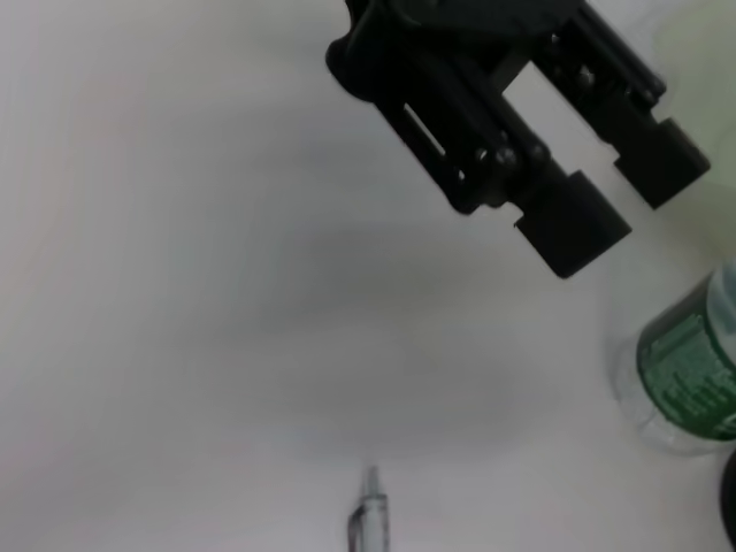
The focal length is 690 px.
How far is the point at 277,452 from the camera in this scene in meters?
0.279

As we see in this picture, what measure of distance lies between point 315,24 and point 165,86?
9.3 cm

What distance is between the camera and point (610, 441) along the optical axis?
302 mm

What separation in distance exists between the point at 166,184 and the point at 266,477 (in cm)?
14.4

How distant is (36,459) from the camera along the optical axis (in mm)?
265

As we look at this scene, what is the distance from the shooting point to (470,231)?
34.1 cm

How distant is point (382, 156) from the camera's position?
354mm

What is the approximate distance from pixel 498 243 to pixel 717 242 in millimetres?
117

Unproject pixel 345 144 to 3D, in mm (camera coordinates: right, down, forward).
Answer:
(-15, -68, 354)

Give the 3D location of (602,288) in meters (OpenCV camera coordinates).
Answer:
(0.109, 0.005, 0.337)

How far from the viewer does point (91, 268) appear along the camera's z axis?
30.2 centimetres

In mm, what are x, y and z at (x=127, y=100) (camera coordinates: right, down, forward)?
(-122, -87, 345)

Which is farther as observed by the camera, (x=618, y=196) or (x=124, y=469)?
(x=618, y=196)

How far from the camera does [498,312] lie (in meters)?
0.322

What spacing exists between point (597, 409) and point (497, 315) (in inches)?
2.34

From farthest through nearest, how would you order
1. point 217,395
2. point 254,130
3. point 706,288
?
point 254,130 → point 217,395 → point 706,288

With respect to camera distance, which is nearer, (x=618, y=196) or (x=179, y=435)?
(x=179, y=435)

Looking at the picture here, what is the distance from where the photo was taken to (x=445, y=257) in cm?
33.2

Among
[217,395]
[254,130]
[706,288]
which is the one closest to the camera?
[706,288]

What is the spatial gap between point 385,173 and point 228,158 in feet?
0.254

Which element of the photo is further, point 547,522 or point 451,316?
point 451,316

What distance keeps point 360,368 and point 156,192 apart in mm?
125

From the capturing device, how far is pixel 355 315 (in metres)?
0.311
